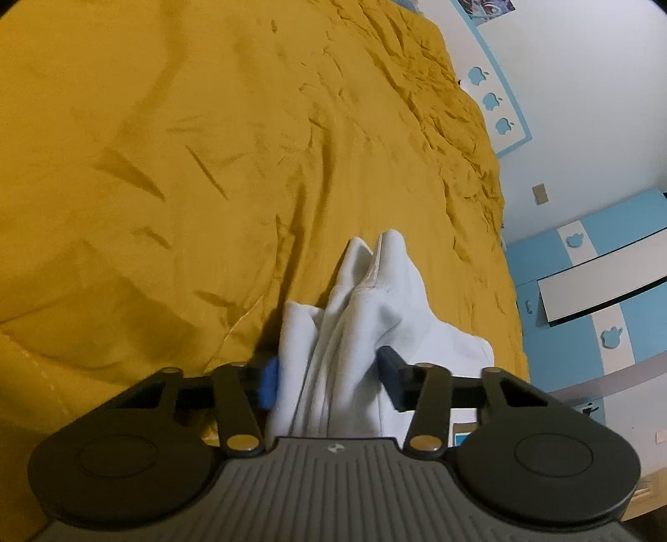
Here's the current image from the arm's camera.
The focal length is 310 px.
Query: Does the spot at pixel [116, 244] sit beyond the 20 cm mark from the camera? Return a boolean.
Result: false
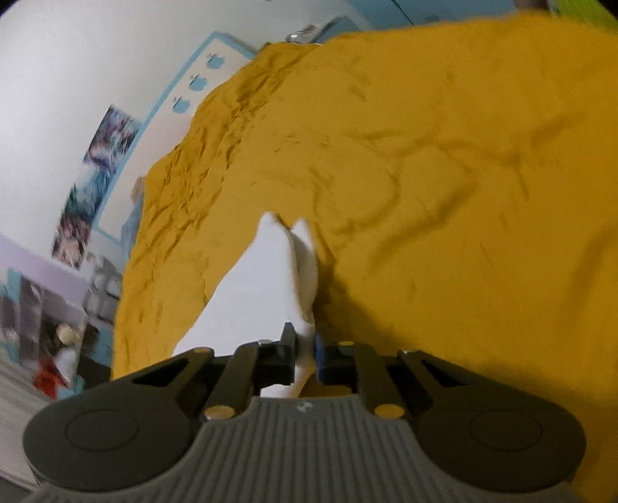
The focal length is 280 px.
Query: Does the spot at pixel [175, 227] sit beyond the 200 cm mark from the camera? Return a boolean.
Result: false
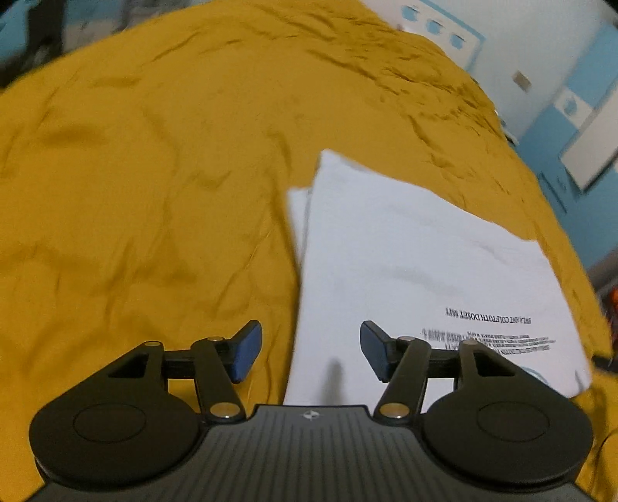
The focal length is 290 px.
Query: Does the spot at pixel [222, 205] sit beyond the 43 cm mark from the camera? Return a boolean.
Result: false
